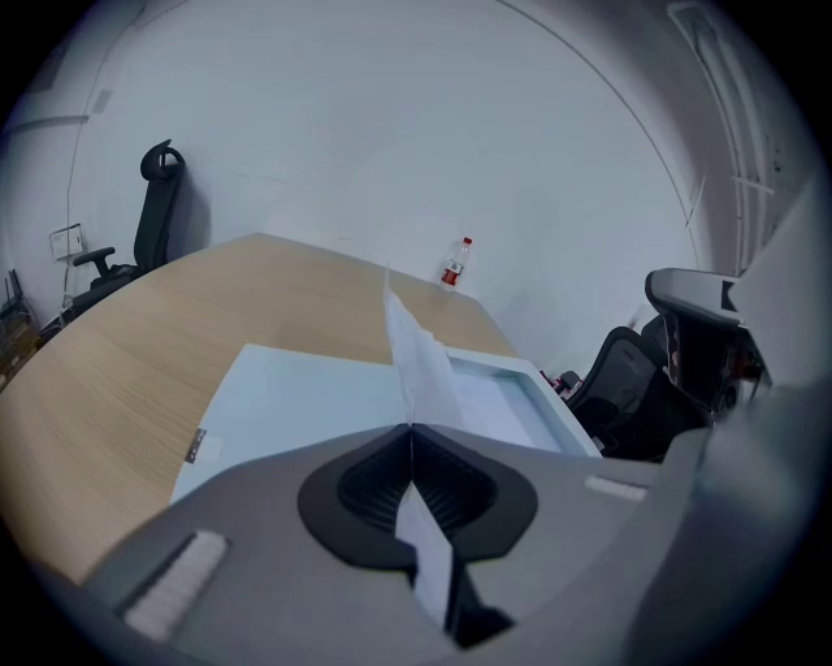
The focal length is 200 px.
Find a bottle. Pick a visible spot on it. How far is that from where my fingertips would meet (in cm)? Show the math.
Where the fingertips would meet: pixel (425, 418), depth ≈ 11.0 cm
Bottle: pixel (455, 267), depth ≈ 74.3 cm
Forward = object depth − fingertip depth = 74.3 − 11.0 = 63.3 cm
Right of the fingertips ≈ 16.3 cm
Down from the fingertips ≈ -29.6 cm
Total distance = √(forward² + right² + down²) = √(63.3² + 16.3² + (-29.6)²) = 71.8 cm
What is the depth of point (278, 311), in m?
0.32
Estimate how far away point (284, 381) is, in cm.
21.5
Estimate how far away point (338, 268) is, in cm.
59.1
